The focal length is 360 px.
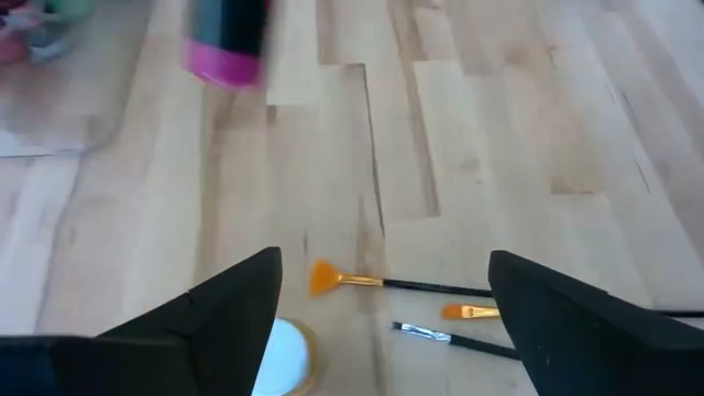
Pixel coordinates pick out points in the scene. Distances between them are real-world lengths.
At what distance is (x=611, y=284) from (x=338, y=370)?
19.2 cm

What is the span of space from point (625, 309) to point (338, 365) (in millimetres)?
180

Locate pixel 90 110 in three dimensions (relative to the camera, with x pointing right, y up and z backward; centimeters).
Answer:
(-22.1, 7.6, -29.5)

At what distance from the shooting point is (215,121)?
293mm

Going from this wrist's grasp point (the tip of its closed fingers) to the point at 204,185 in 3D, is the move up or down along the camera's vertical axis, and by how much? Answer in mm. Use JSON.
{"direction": "up", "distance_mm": 31}

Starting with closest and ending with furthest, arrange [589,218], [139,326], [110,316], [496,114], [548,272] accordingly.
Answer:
1. [139,326]
2. [548,272]
3. [110,316]
4. [589,218]
5. [496,114]

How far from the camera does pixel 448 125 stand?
0.972ft

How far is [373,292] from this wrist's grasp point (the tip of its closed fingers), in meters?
0.13

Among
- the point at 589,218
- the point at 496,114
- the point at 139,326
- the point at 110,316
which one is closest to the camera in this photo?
the point at 139,326

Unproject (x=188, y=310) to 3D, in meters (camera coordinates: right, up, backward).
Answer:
(-0.032, -0.021, -0.067)

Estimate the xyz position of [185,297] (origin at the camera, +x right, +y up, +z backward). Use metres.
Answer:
(-0.035, -0.020, -0.073)

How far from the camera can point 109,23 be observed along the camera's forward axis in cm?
34.0

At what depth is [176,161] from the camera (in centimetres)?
27.6

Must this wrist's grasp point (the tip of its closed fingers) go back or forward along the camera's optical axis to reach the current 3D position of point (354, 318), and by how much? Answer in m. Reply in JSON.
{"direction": "forward", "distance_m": 0.119}

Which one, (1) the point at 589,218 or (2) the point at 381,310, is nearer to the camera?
(2) the point at 381,310

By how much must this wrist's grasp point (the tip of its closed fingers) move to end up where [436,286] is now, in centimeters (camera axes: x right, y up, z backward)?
(4.4, -3.7, -12.7)

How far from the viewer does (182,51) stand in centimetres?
32.7

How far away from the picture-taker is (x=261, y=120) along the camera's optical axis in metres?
0.29

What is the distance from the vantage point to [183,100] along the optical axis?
302mm

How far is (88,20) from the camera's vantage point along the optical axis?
337 millimetres

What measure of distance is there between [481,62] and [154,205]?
11.92 inches

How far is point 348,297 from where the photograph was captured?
0.768 feet

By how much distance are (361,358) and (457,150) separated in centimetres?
17.2

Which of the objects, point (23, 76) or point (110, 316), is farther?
point (23, 76)

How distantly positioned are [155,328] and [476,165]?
0.26 meters

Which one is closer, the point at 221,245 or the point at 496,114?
the point at 221,245
